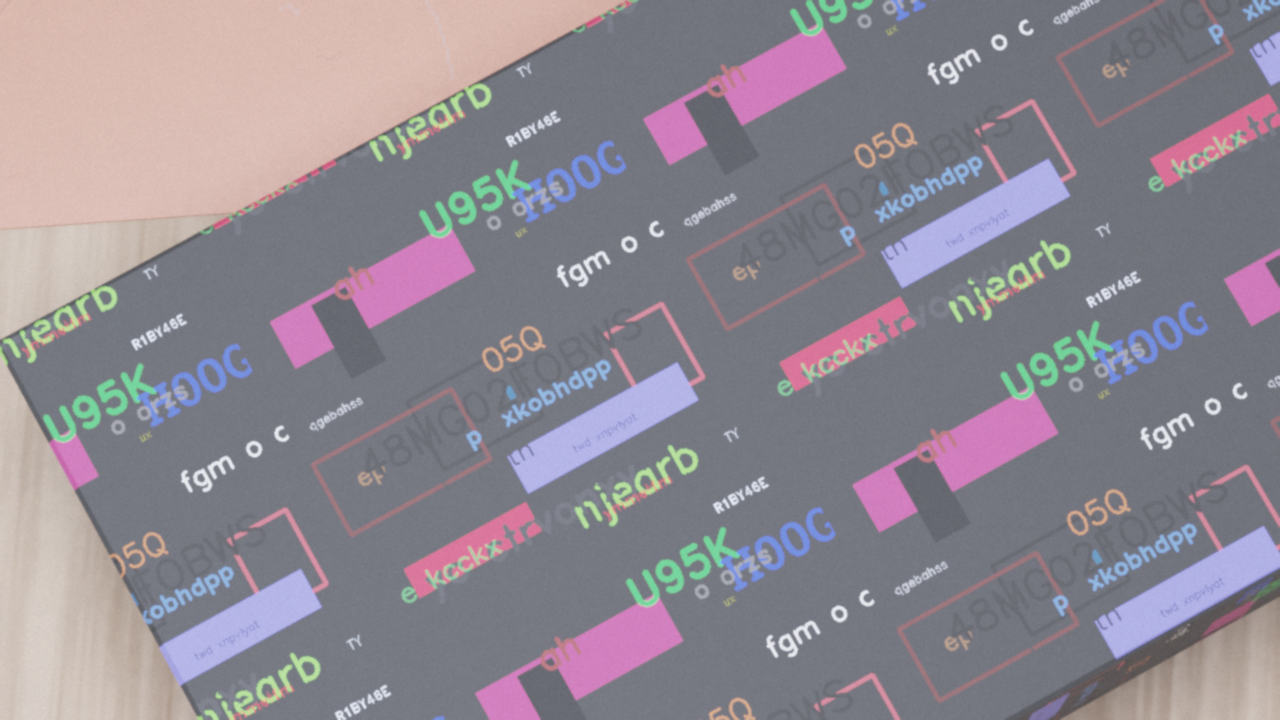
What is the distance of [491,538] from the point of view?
0.715 meters

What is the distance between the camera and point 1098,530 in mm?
715

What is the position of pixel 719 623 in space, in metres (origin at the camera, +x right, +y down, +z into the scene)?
(0.011, 0.037, 0.713)

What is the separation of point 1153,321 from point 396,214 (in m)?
0.109

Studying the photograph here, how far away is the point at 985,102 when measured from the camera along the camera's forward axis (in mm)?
726

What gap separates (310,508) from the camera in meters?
0.716

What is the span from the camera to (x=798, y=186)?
72.4 cm

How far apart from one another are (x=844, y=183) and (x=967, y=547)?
0.055m

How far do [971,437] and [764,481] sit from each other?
30mm

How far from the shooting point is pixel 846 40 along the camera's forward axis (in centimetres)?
72.8

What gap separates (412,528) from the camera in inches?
28.17

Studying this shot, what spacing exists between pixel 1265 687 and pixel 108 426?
0.586 ft

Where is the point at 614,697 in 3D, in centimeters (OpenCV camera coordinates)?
(-0.4, 4.7, 71.1)

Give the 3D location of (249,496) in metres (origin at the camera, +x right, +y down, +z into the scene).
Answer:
(-0.055, 0.019, 0.716)

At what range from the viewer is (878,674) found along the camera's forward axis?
71.1 centimetres

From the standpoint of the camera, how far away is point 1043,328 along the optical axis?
720 mm

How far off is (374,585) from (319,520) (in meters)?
0.012
